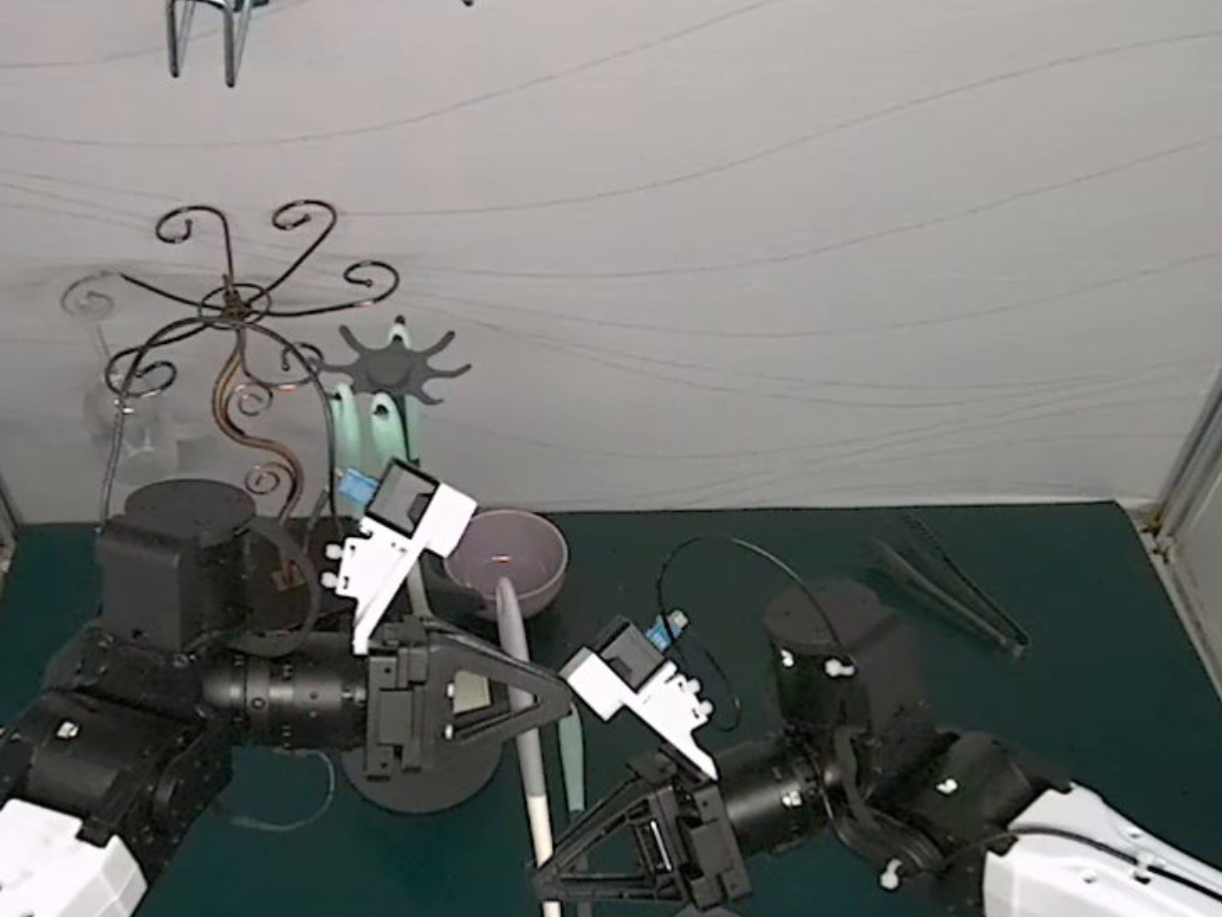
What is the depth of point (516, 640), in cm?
61.0
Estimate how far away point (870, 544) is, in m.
1.199
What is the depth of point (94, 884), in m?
0.479
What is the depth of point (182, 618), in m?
0.527
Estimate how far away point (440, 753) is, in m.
0.590
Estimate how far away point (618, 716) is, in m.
0.629
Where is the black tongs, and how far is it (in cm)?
(984, 617), 115.9 cm
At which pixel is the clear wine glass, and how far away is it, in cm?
(135, 429), 100.2 cm
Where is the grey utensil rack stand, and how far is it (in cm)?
(395, 365), 76.6 cm
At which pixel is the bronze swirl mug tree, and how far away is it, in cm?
(271, 403), 101.7 cm
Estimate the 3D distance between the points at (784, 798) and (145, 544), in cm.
33.5
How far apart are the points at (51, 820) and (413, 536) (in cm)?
20.2
